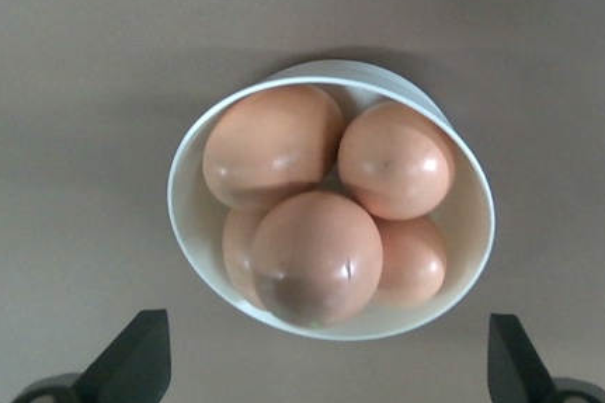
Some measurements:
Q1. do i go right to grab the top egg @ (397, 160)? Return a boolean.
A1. true

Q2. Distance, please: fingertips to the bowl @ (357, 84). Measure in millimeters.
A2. 78 millimeters, roughly.

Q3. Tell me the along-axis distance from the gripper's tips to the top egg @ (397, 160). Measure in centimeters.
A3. Approx. 2.3 centimeters.

